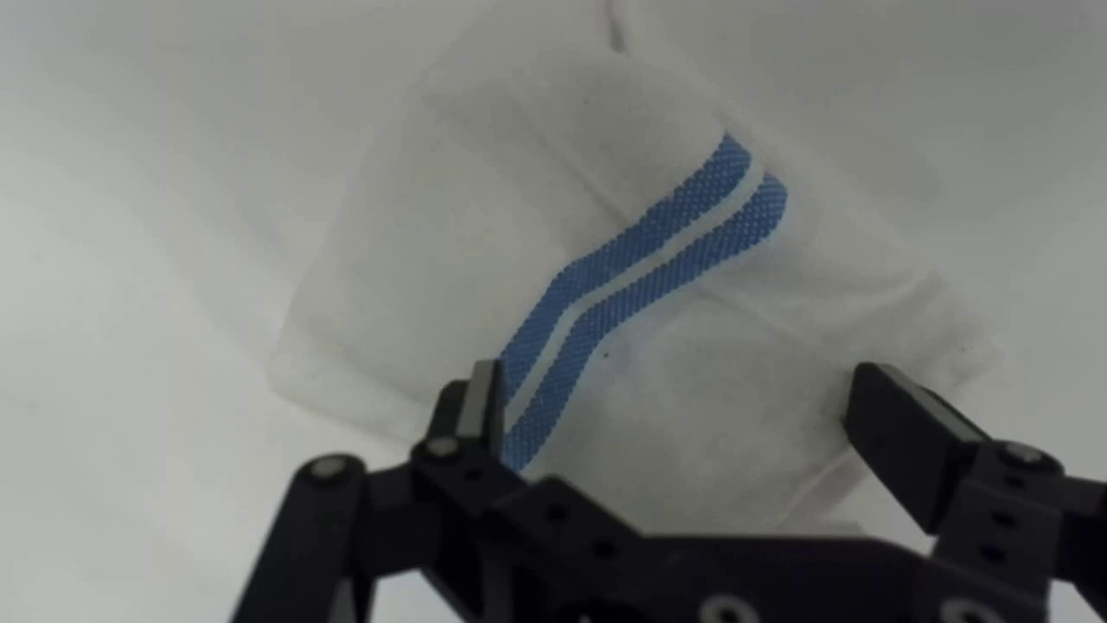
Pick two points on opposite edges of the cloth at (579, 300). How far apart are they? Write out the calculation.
Real size ≈ 17.6 cm
Edges: (372, 142), (838, 497)
Apparent size = sqrt((838 - 372)^2 + (497 - 142)^2) = 586 px
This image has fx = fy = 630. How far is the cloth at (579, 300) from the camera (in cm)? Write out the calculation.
Depth = focal length * real size / apparent size = 630 * 17.6 / 586 = 18.9 cm
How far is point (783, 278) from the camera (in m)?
0.17
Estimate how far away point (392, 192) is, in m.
0.18
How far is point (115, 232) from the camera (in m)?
0.20
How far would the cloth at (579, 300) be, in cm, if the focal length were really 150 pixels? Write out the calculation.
Depth = focal length * real size / apparent size = 150 * 17.6 / 586 = 4.5 cm
